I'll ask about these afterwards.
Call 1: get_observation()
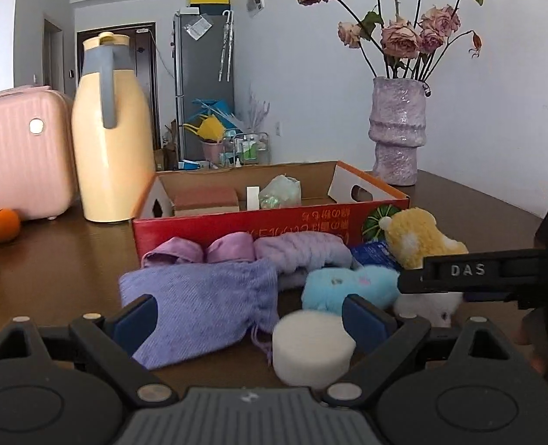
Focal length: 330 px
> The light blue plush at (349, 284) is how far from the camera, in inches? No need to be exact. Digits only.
10
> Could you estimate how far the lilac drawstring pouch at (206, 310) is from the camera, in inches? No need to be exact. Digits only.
9
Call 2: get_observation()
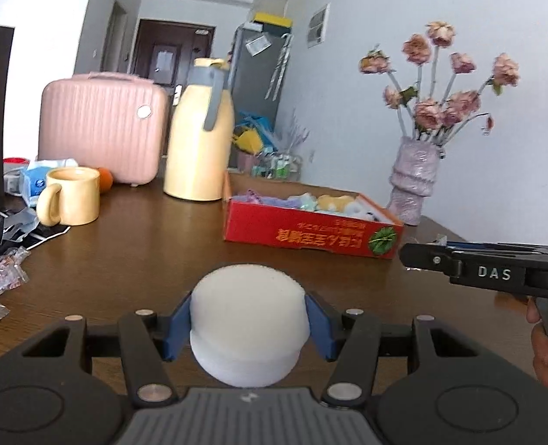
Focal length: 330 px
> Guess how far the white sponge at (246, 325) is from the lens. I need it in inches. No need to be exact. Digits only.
5
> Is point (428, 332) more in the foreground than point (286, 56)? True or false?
True
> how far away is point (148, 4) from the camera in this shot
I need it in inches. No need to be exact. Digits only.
148
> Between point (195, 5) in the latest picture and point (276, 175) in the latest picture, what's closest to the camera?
point (276, 175) in the latest picture
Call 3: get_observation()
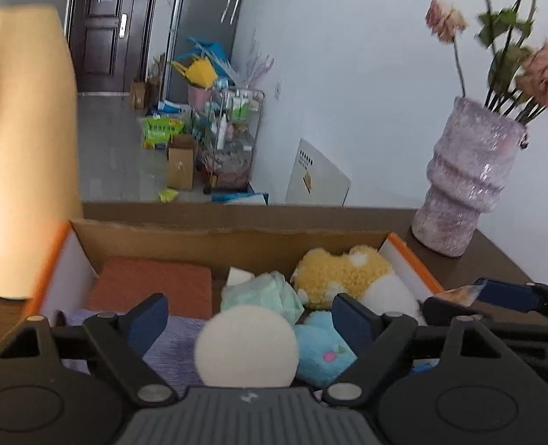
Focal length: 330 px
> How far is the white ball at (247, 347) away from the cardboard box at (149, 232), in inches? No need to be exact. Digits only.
6
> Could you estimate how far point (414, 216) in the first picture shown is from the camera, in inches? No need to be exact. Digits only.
12
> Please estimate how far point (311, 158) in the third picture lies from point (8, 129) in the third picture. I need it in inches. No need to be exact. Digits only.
48
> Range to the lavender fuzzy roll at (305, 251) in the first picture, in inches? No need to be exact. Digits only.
12
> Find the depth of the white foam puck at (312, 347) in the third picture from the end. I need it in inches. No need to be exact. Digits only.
8
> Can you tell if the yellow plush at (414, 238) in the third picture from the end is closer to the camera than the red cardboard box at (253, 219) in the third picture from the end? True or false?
True
